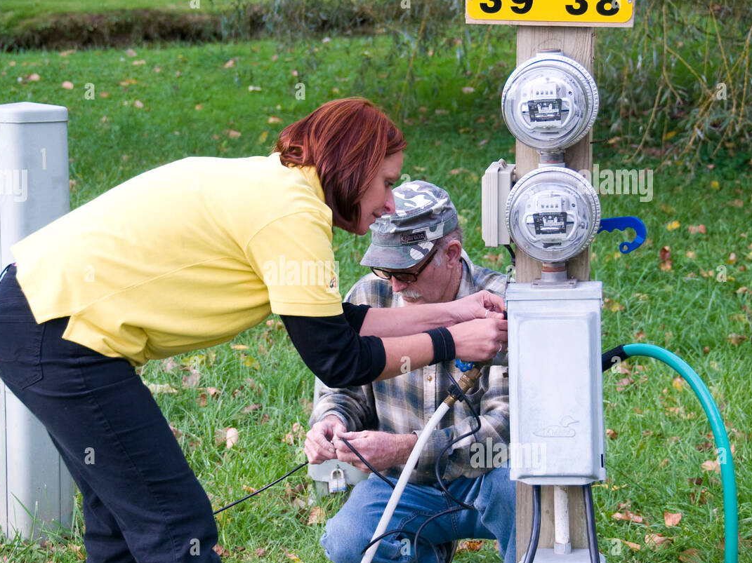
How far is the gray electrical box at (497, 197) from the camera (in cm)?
191.7
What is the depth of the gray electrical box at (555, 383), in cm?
187.0
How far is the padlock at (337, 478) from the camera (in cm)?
314.3
